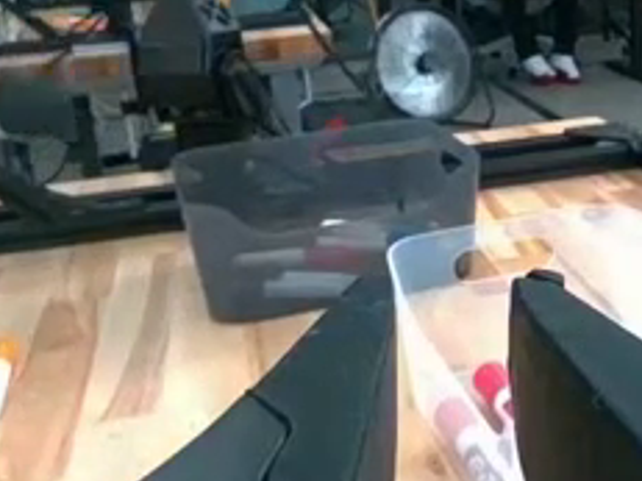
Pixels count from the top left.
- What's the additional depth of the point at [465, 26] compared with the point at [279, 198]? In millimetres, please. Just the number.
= 3103
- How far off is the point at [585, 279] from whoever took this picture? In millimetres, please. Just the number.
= 587
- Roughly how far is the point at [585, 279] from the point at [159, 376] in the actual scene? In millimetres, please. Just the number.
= 275
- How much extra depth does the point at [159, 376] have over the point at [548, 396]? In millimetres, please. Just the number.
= 444
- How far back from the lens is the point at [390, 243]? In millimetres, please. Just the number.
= 573
